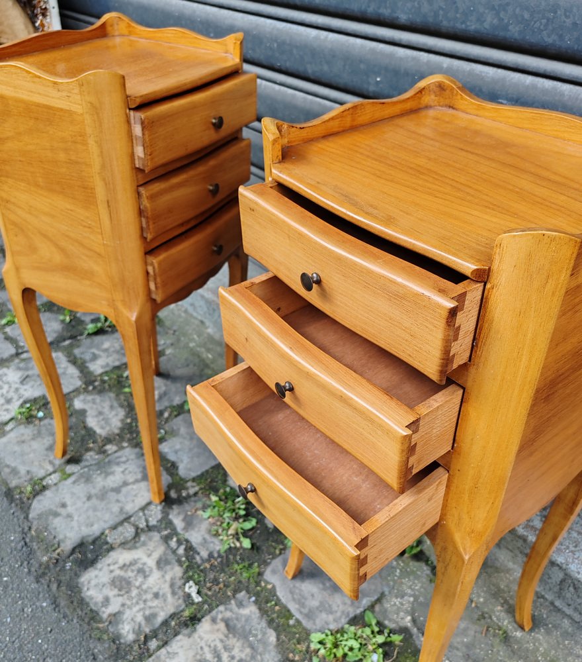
Please give distance of the stone paving block at (93, 498) from the tapered leg at (143, 392). Roughly 0.22m in a straight line.
The small plant sprout at (229, 518) — depth? 1.29m.
How far into the scene is the tapered leg at (143, 392), counting from the camera? It's roughly 1.21m from the lens.
